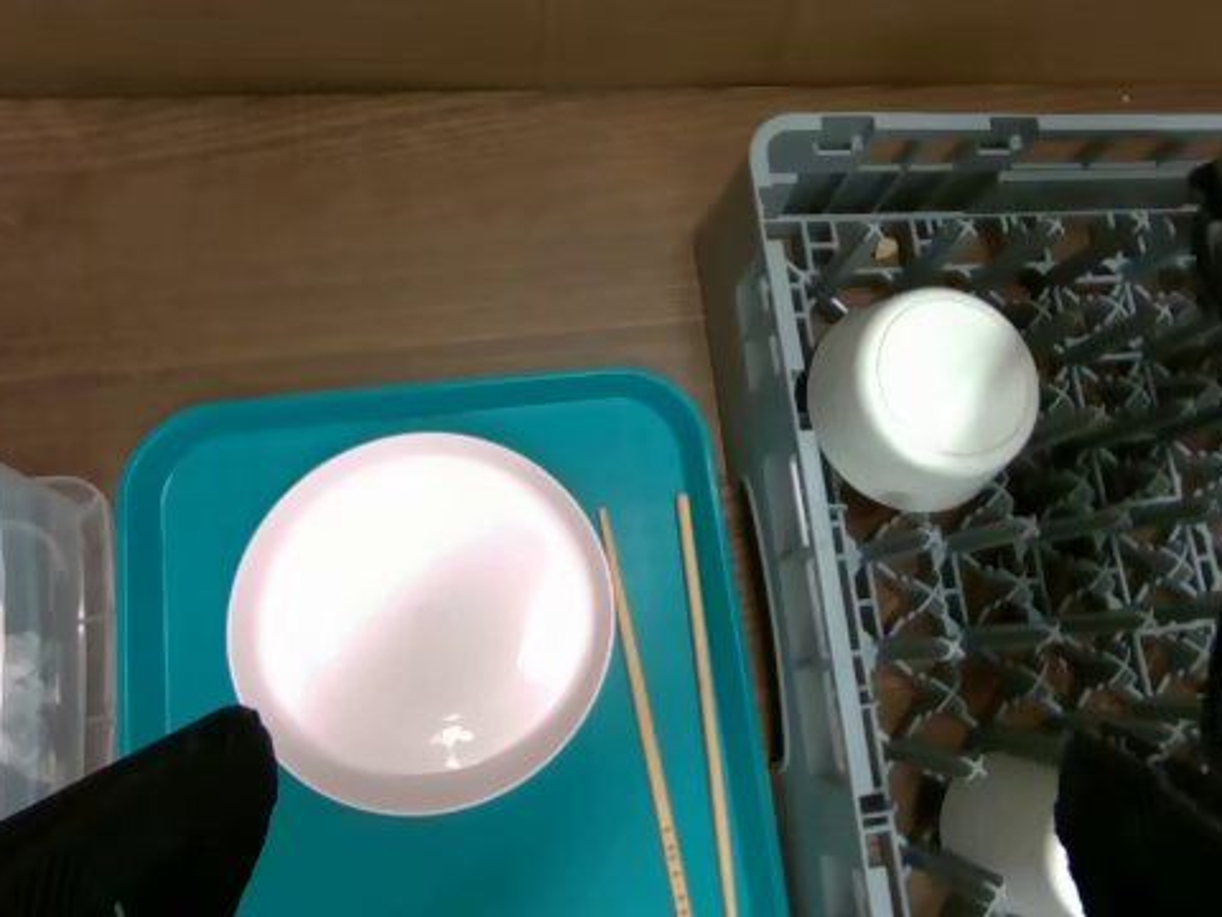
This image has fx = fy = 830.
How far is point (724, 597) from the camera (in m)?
0.445
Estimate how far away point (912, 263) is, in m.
0.502
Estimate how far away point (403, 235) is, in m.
0.477
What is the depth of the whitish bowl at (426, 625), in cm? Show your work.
True span ≈ 18.7 cm
Opposite edges: (319, 469), (528, 776)
Apparent span = √((528 − 319)² + (776 − 469)²) = 371 px
Depth = focal length × true span / apparent span = 830 × 18.7 / 371 = 41.8 cm
